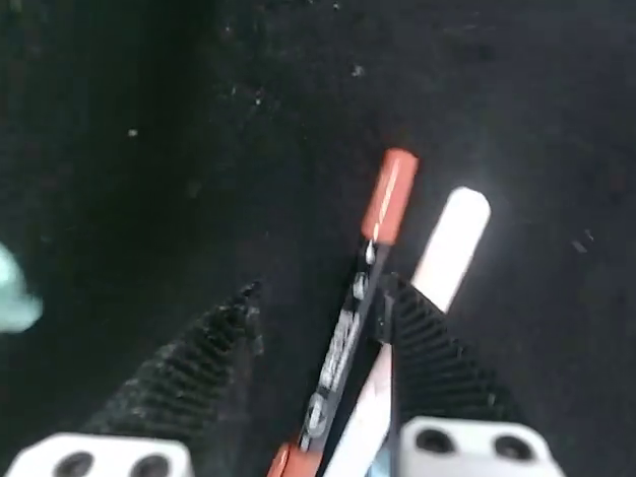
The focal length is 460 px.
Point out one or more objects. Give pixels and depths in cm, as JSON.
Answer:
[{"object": "black pen", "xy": [346, 336], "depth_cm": 13.9}]

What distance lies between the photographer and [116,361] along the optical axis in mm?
146

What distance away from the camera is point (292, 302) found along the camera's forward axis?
0.466ft

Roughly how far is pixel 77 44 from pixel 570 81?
132mm

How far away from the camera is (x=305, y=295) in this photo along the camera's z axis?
14.1cm

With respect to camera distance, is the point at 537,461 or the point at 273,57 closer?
the point at 537,461

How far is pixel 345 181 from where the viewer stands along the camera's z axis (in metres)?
0.132

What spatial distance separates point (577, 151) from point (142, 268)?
0.131 metres

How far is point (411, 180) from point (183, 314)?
3.15 inches

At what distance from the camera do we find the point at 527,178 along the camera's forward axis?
0.132 metres

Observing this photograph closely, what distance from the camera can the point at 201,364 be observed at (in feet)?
0.330

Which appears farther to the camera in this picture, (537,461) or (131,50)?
(131,50)

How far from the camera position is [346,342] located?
0.457 feet

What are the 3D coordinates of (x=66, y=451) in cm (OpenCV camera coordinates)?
(-4.0, 3.4, 7.4)

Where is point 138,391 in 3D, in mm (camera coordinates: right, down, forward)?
(-35, 30, 92)

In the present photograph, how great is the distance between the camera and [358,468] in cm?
15.0

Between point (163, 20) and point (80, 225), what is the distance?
61 mm
